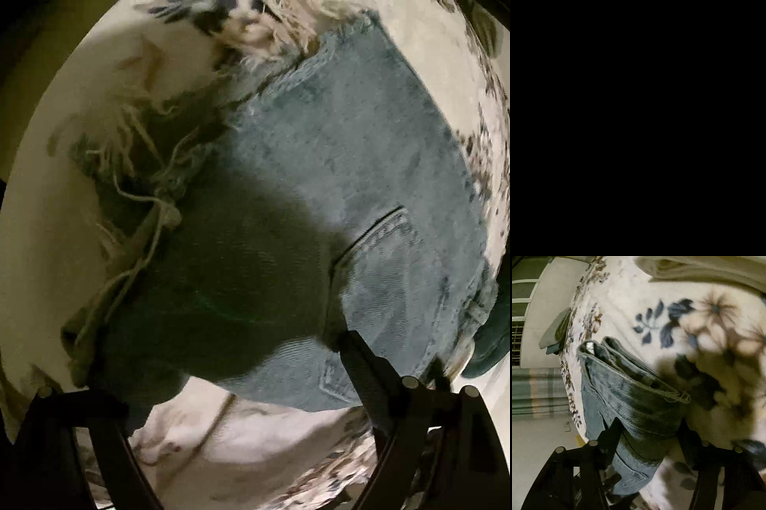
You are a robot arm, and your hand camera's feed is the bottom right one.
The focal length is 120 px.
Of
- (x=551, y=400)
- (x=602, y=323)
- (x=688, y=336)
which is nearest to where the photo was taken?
(x=688, y=336)

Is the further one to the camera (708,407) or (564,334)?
(564,334)

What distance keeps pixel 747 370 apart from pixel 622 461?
0.17 m

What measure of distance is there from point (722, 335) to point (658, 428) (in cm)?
10.4

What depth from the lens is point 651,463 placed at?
0.11m

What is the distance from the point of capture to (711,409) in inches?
3.71

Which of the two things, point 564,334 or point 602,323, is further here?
point 564,334

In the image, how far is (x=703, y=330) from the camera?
9.6cm

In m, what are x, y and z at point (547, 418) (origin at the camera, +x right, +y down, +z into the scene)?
(-1.262, 0.454, 1.236)

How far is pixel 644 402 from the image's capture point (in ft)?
0.33

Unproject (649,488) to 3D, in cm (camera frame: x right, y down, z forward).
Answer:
(1.5, 19.1, 15.5)

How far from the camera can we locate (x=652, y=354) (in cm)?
14.3

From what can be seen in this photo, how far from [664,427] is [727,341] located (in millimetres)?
98

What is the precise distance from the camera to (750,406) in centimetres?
6.7

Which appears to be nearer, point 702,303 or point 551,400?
point 702,303

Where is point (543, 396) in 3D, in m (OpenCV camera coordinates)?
(-1.149, 0.144, 1.107)

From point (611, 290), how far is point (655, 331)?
0.677 feet

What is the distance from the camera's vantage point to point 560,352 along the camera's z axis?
2.576ft

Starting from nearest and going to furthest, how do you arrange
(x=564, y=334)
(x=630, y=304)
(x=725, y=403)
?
1. (x=725, y=403)
2. (x=630, y=304)
3. (x=564, y=334)

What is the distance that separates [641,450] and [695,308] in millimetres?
159

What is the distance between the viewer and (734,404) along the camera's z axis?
0.08 m

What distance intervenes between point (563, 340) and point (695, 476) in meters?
0.94

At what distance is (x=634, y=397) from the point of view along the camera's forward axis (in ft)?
0.34
